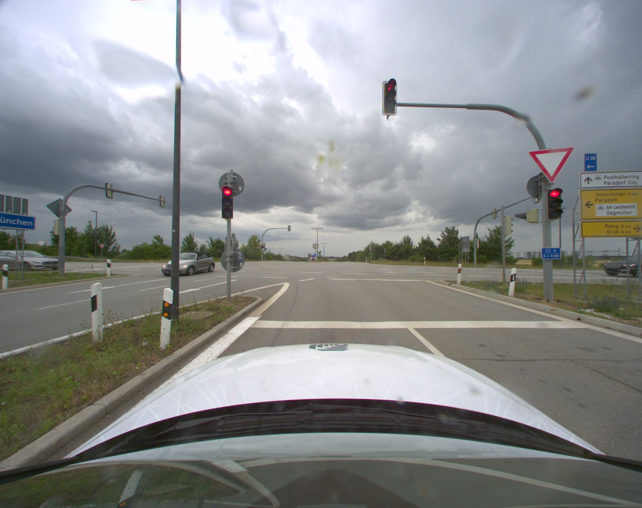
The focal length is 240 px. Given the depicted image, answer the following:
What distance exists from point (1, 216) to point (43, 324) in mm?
12054

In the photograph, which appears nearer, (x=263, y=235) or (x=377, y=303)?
(x=377, y=303)

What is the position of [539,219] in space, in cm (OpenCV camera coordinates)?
(683, -105, 768)

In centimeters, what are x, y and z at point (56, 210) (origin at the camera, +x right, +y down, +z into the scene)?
(-1584, -242, 1414)

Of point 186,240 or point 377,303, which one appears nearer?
point 377,303

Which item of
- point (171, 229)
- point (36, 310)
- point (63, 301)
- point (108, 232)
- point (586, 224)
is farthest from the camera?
point (108, 232)

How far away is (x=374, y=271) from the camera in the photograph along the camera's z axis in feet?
62.8

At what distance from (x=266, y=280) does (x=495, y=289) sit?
10.3m

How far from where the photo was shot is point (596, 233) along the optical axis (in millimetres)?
8439

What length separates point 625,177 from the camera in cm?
840

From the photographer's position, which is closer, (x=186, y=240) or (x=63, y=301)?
(x=63, y=301)

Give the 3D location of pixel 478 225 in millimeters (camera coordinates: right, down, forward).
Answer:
(17957, -3105, 28128)

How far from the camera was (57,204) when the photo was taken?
14.3 metres

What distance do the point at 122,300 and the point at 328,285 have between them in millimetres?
7620

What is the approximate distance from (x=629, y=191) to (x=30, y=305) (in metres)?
19.9

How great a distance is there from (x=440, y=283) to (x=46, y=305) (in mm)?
15140

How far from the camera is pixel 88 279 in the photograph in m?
13.2

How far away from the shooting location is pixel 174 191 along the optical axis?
4902mm

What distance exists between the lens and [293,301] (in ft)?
24.8

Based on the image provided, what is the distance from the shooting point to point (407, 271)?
19472 mm

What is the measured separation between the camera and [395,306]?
22.4 feet

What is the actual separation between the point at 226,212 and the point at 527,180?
9567 mm

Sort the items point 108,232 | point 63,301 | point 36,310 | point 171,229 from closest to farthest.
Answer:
point 171,229 < point 36,310 < point 63,301 < point 108,232
